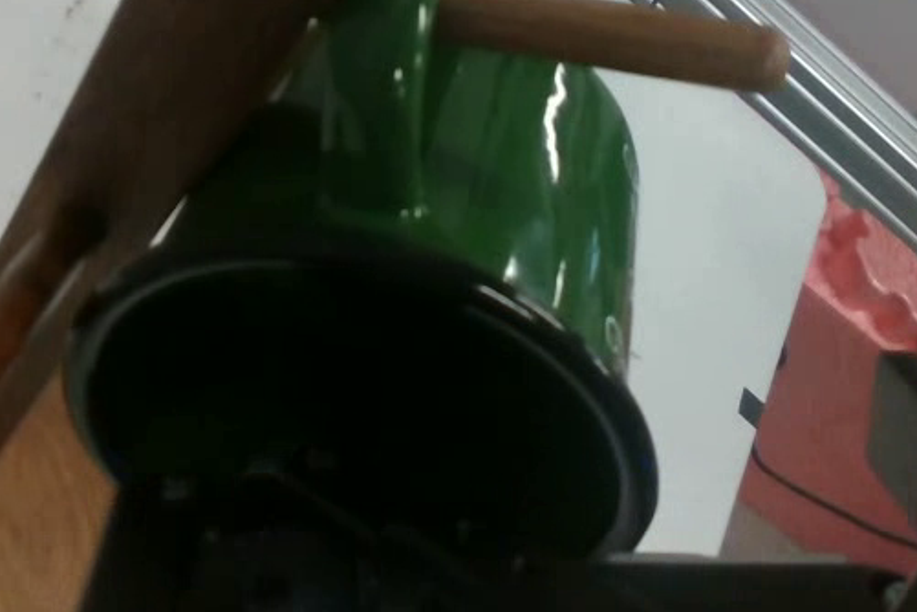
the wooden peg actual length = 4.7 centimeters
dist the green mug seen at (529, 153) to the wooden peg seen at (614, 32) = 2.7 centimeters
